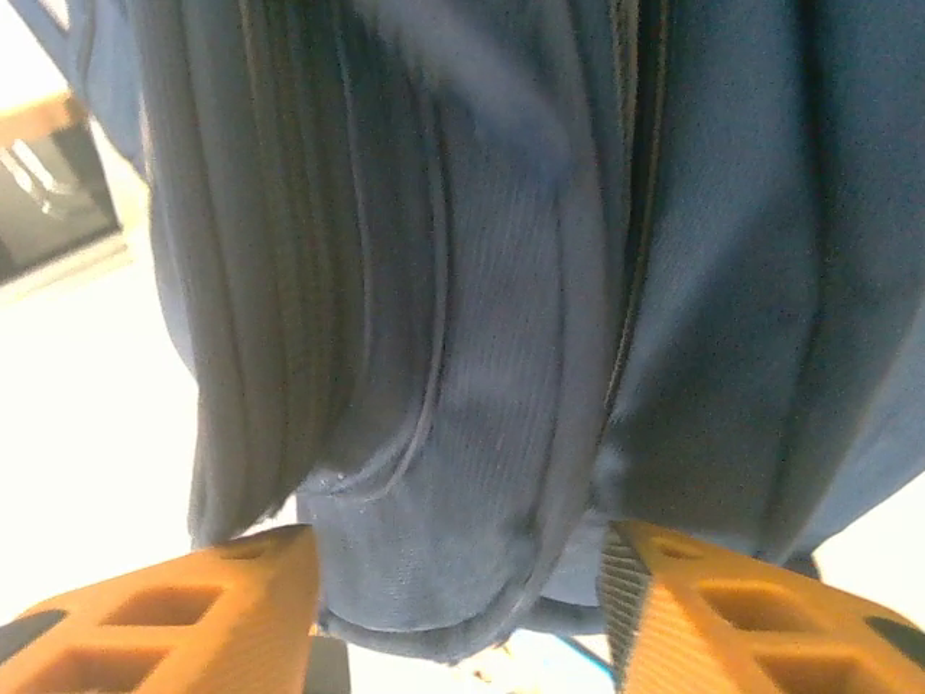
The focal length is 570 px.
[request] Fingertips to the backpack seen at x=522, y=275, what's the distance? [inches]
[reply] approximately 1.9 in
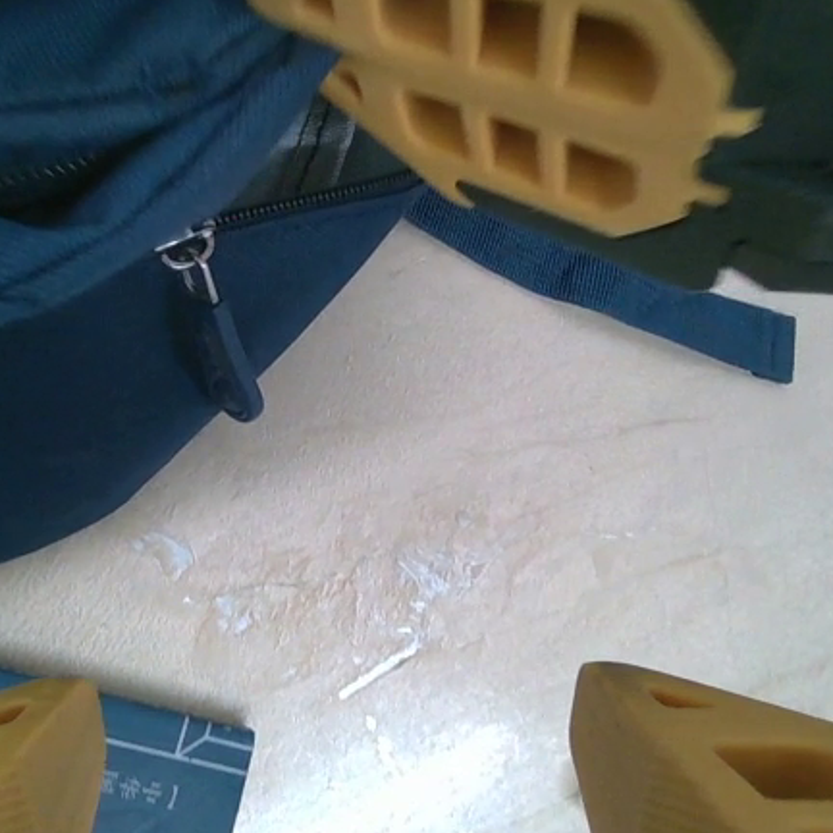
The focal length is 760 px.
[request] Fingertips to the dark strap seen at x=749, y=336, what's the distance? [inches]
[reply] approximately 8.7 in
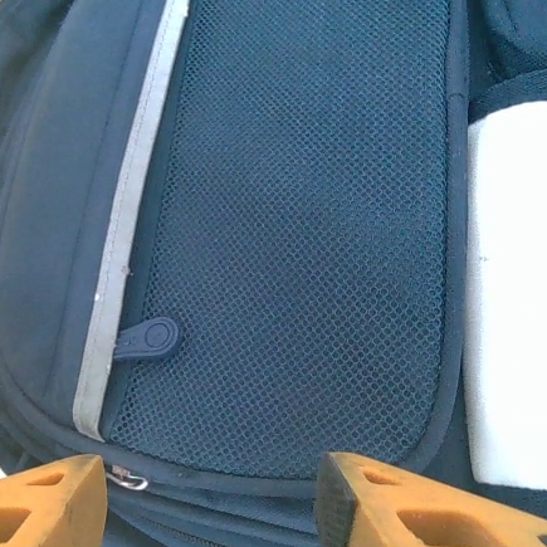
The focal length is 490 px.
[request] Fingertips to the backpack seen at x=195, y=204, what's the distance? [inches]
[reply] approximately 4.1 in
